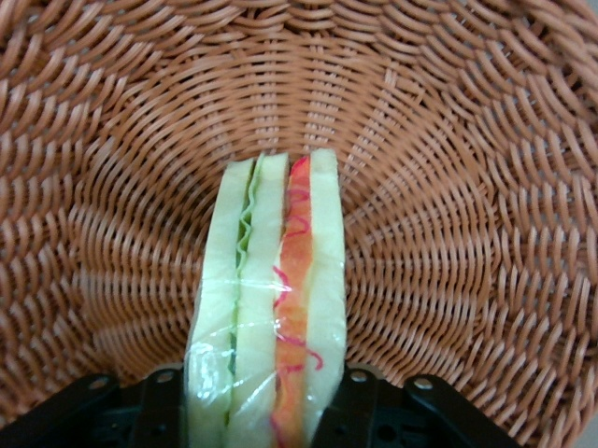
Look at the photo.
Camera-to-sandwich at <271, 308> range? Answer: 117 mm
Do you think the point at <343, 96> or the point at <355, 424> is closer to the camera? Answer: the point at <355, 424>
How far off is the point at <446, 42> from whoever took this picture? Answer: 150 mm
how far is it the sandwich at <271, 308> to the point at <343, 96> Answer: 106 mm
